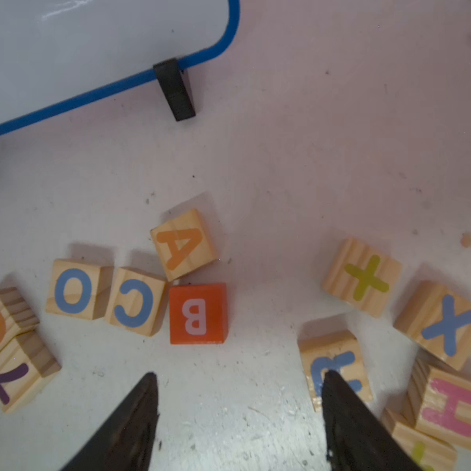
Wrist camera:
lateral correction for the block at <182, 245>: left
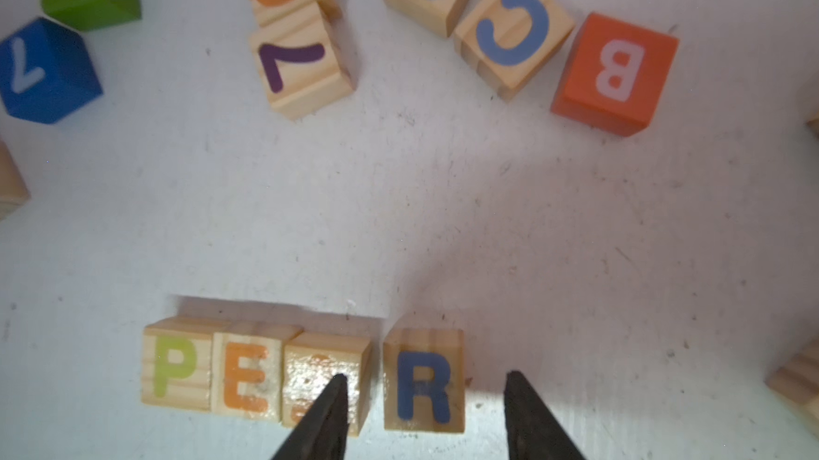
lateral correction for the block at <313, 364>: left
